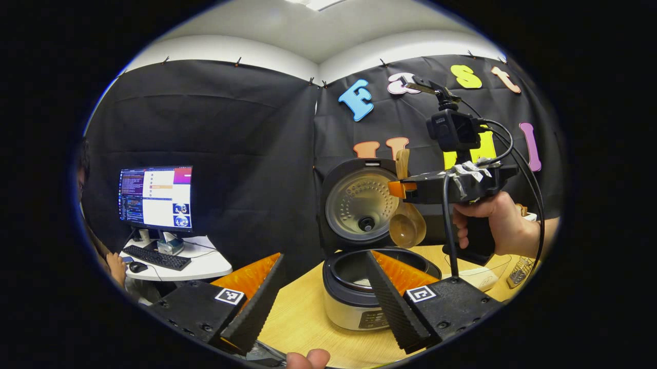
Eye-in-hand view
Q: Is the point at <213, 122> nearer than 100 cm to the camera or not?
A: Yes
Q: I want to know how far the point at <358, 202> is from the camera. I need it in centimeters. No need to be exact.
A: 35
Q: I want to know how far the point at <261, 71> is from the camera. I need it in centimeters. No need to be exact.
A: 76
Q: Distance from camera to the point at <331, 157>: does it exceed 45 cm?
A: Yes
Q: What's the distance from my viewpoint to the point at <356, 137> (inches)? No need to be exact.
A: 36
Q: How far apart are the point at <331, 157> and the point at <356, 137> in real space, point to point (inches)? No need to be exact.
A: 8
